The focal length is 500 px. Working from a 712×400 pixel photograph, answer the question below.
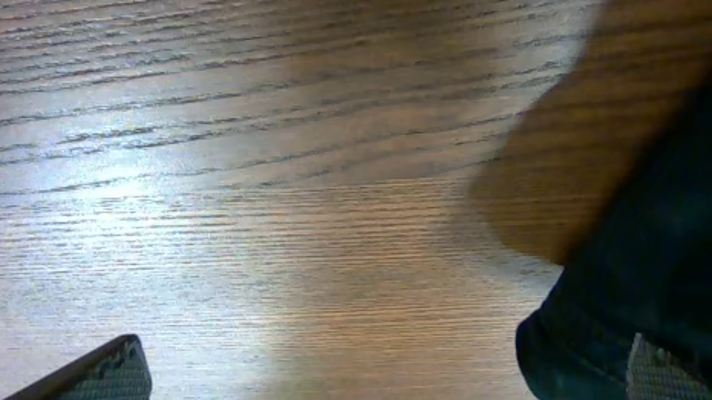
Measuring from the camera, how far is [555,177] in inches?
4.61

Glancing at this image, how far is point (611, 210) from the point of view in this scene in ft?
0.397

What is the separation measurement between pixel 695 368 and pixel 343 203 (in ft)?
0.268

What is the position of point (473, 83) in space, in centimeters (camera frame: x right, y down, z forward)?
(2.5, -2.4, 10.2)

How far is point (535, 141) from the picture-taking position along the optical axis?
0.110 m

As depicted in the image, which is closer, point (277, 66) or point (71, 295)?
point (277, 66)

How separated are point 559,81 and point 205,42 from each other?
0.238 ft

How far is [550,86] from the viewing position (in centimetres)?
10.1

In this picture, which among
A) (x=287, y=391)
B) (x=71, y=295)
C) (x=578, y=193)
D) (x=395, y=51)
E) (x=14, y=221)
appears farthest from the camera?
(x=287, y=391)

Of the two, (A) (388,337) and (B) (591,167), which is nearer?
(B) (591,167)

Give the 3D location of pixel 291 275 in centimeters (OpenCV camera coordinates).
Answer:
(-1.9, 2.2, 14.9)

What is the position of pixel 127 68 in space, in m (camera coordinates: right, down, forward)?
(-0.047, -0.027, 0.106)

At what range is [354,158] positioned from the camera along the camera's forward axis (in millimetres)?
117

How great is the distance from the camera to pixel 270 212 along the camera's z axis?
13.2 centimetres

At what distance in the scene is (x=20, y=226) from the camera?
14.2 cm

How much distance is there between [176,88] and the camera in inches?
4.25

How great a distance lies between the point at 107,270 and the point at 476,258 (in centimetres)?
10.9

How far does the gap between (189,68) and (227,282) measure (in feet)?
0.235

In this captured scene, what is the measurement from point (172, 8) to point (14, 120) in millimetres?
52

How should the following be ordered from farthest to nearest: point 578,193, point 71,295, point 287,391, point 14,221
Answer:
point 287,391, point 71,295, point 14,221, point 578,193

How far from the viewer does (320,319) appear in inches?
6.47

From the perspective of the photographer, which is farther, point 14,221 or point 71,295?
point 71,295

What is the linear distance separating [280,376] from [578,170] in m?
0.134
